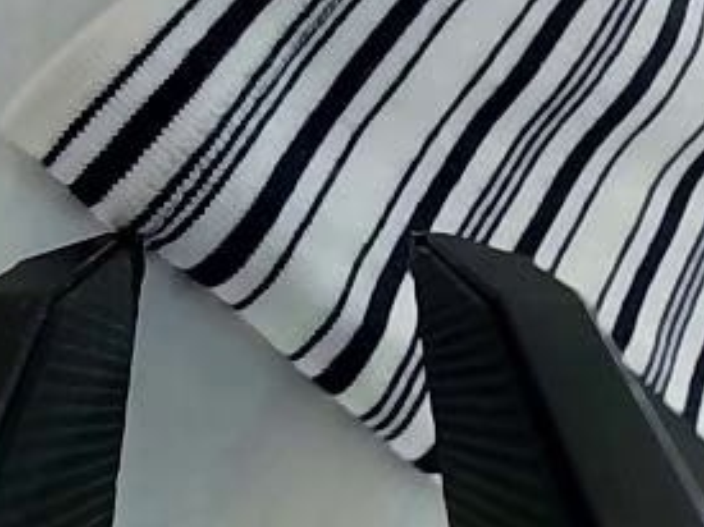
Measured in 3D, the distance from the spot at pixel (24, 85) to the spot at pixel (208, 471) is 5 cm.
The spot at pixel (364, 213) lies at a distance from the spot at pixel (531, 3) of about 5 cm.
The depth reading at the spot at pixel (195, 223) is 10 cm.
